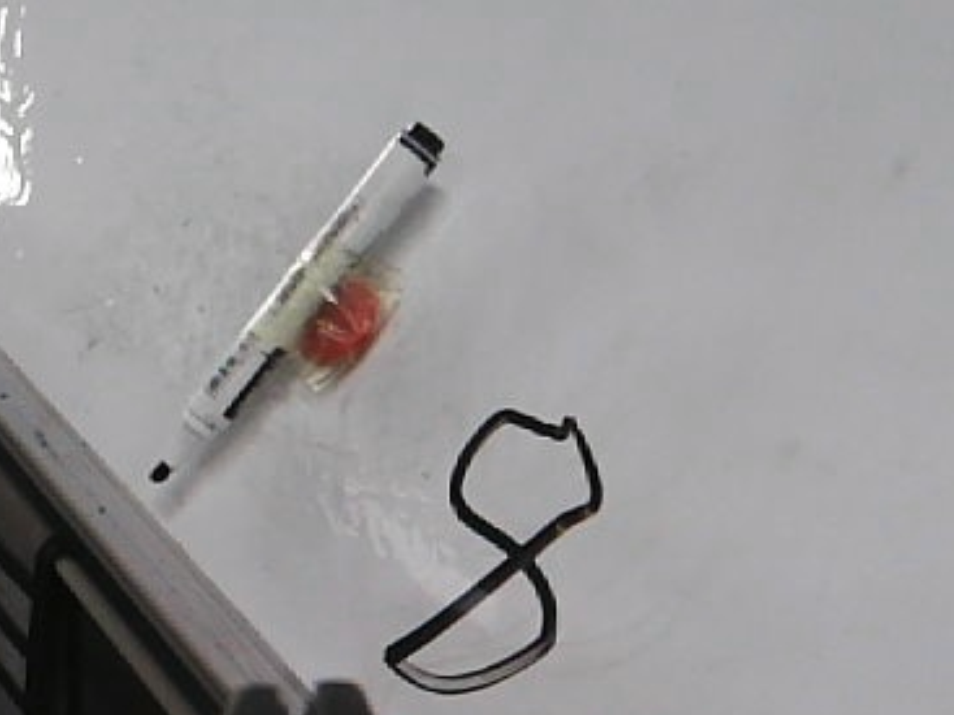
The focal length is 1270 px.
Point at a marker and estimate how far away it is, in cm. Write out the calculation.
Pixel: (409, 157)
Edges: (153, 481), (431, 131)
Size in pixels = sqrt((431 - 153)^2 + (481 - 131)^2) = 447 px
Real size: about 14.1 cm
Distance = focal length * real size / size in pixels = 1270 * 14.1 / 447 = 40.1 cm
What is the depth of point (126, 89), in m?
0.51
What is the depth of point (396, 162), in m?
0.41
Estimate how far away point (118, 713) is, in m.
0.60
